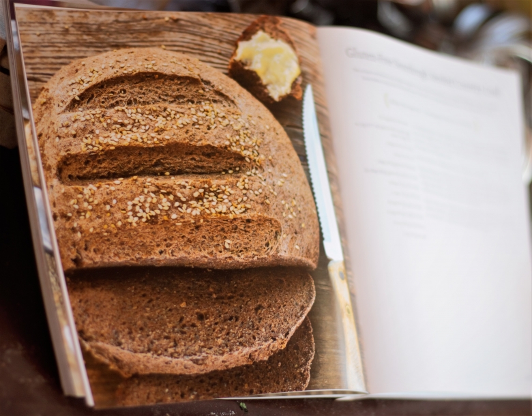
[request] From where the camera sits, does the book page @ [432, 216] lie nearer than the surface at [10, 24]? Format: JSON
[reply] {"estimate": false}
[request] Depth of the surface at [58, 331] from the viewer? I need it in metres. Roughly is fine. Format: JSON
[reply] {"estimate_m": 0.29}
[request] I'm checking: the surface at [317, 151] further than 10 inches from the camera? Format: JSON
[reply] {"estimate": true}
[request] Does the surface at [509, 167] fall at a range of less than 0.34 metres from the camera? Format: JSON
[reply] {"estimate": false}
